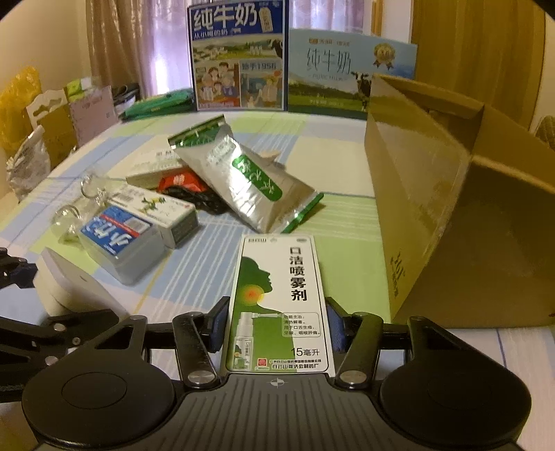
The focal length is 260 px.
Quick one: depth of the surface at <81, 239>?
~20.3 cm

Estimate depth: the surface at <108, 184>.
~32.0 cm

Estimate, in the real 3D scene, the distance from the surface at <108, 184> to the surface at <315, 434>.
~39.5 cm

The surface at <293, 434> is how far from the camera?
~4.1 cm

